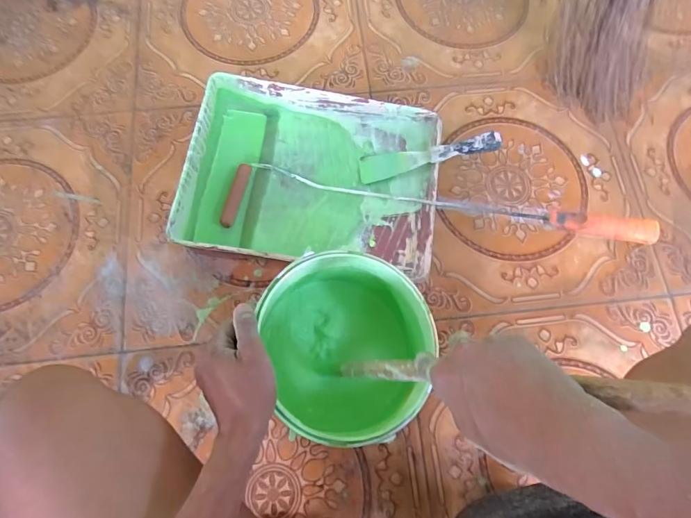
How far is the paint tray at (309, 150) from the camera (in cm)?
63.1
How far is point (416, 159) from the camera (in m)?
0.61
